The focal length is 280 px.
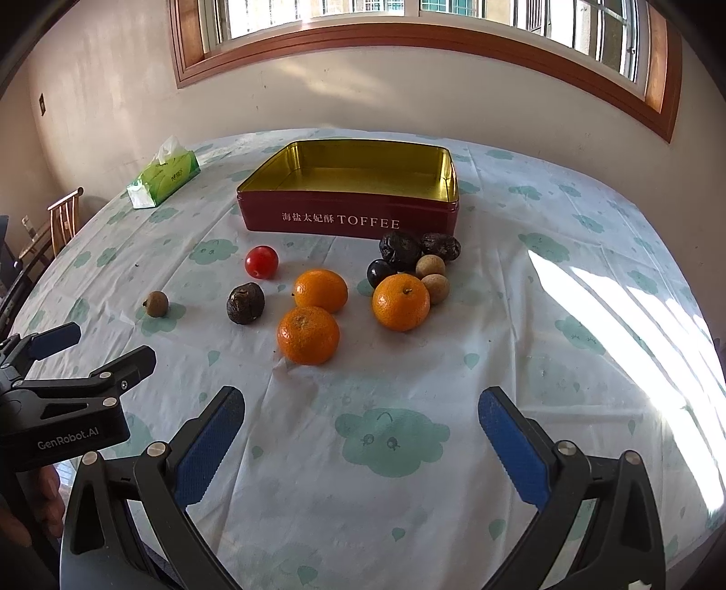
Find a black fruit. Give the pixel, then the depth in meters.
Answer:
(380,272), 0.218 meters

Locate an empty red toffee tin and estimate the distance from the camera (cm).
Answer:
[350, 213], 25.8 cm

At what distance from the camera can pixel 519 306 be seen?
0.217 meters

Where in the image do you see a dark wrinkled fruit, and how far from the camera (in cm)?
(245, 303), 20.5 cm

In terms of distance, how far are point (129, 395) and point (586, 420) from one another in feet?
1.210

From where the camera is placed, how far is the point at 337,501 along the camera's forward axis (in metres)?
0.133

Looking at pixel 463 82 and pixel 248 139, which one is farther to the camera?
pixel 248 139

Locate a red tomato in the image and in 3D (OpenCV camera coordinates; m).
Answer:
(262, 262), at (-0.085, -0.040, 0.231)

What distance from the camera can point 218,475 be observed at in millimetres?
138

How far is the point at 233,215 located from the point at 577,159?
2.646 ft

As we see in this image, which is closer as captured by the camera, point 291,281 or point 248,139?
point 291,281

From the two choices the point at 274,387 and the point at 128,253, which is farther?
the point at 128,253

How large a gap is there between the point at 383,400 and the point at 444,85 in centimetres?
70.2

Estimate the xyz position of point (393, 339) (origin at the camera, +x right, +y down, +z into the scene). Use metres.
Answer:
(0.024, 0.023, 0.202)

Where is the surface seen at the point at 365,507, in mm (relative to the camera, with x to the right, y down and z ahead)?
(2, 114, 130)

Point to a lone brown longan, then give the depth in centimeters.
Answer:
[155, 303], 21.0 centimeters

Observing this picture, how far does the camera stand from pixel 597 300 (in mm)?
219

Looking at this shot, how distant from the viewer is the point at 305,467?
0.480ft

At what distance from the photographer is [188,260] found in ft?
0.895

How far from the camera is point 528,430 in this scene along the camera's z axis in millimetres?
71

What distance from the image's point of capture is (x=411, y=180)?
365 millimetres

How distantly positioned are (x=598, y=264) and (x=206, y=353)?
43.7 centimetres
